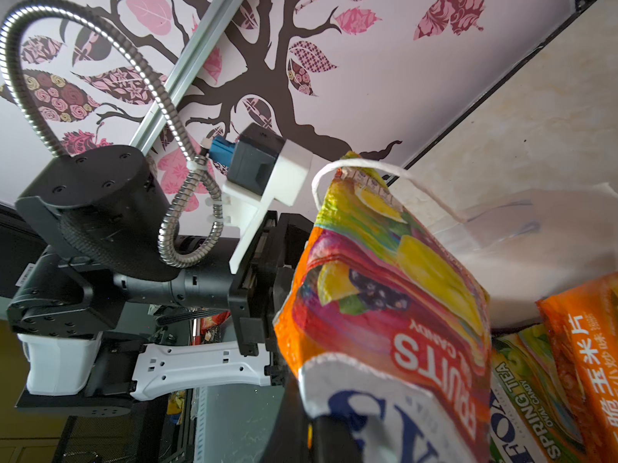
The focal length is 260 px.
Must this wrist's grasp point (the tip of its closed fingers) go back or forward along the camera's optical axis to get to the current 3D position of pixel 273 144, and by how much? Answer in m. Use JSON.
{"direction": "forward", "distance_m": 0.056}

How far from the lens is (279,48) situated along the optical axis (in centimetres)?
43.3

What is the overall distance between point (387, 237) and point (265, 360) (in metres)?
0.354

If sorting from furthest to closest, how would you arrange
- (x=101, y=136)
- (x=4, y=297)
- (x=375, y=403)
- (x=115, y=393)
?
(x=4, y=297), (x=101, y=136), (x=115, y=393), (x=375, y=403)

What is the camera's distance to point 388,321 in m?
0.089

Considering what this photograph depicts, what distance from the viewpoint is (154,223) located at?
173 millimetres

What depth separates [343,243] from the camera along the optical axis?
10.2 centimetres

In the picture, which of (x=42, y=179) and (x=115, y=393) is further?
(x=115, y=393)

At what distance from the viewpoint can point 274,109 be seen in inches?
19.51

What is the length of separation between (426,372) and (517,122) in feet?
1.751

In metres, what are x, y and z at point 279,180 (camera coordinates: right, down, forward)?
(-0.018, -0.029, 0.154)

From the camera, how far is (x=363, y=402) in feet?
0.235

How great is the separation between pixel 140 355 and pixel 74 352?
13.7cm

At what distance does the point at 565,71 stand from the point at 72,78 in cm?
80.0

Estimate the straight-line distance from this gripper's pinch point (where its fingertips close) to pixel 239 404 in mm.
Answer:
658

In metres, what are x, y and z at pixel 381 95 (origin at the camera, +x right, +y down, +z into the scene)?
(0.148, -0.264, 0.523)

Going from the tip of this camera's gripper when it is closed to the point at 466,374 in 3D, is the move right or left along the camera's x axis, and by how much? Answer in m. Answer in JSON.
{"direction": "right", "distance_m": 0.058}

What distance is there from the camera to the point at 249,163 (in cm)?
15.1

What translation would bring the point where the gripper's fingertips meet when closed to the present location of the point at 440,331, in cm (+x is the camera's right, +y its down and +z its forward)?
(5.0, -1.2, 0.2)

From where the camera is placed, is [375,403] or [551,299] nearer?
[375,403]

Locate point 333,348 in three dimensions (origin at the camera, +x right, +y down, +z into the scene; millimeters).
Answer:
(7, 32, 77)

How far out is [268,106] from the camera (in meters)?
0.488

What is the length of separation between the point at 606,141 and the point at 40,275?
2.126 ft

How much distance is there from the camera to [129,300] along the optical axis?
219 millimetres

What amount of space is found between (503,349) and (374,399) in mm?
294

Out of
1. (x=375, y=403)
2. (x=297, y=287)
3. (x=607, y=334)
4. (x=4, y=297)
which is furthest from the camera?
(x=4, y=297)

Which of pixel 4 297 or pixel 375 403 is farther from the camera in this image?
pixel 4 297
